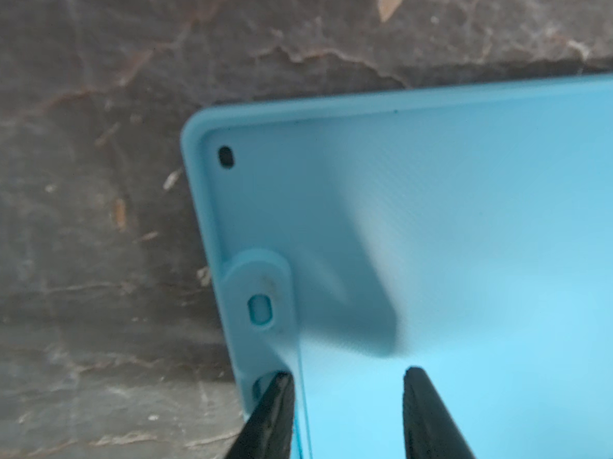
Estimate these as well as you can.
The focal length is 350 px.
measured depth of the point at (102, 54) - 6.0 centimeters
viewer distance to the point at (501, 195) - 8.4 centimeters
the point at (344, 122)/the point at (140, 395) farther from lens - the point at (140, 395)
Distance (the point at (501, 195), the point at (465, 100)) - 2.8 centimeters
